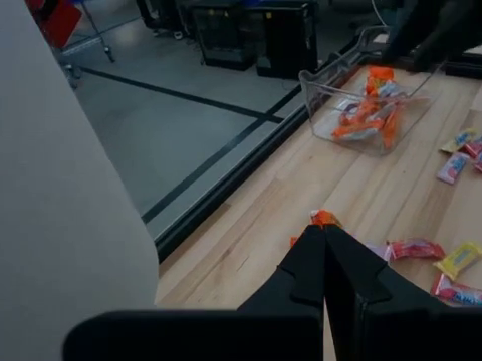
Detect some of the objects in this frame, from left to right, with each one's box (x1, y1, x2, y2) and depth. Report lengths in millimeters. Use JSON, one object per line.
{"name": "black computer case", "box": [247, 0, 317, 79], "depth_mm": 2408}
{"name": "clear plastic bin", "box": [299, 27, 435, 155], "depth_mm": 586}
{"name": "orange candy", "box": [332, 119, 384, 138], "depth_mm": 536}
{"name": "orange candy", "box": [382, 108, 401, 149], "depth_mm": 498}
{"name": "red candy", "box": [391, 238, 445, 260], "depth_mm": 364}
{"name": "yellow candy", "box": [440, 128, 477, 153], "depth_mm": 486}

